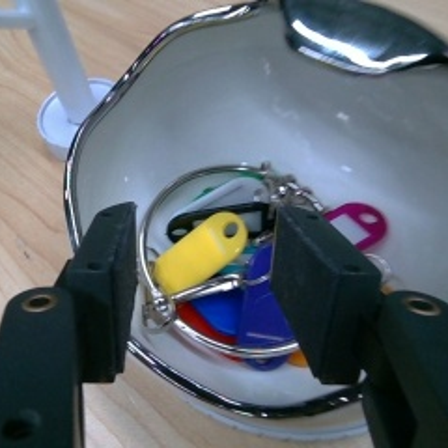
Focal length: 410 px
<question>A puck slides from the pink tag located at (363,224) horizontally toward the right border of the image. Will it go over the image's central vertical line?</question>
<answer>No.</answer>
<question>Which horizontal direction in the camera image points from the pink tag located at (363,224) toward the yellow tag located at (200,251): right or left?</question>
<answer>Left.</answer>
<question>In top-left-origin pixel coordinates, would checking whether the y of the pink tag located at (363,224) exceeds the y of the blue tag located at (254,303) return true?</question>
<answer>No.</answer>
